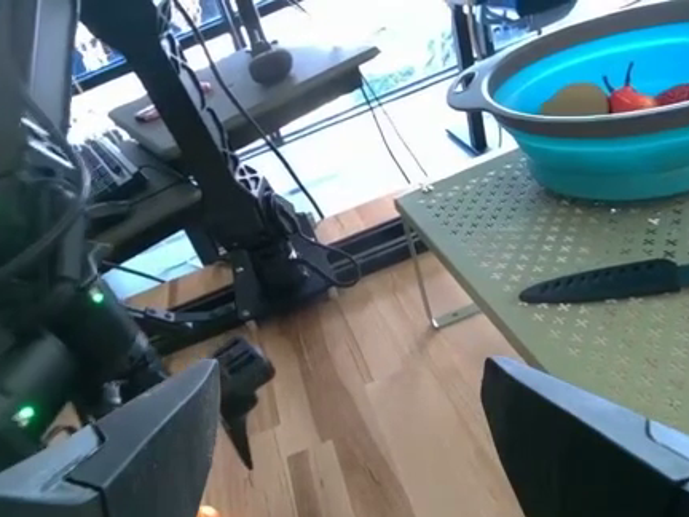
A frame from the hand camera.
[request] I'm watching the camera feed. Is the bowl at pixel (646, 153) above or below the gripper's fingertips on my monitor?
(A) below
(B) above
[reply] B
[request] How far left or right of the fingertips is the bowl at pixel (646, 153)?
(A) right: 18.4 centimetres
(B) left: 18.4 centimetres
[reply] A
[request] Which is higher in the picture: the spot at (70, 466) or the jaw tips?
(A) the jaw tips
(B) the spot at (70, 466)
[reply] A
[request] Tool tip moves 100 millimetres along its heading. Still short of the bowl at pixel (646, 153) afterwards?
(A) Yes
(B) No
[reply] A
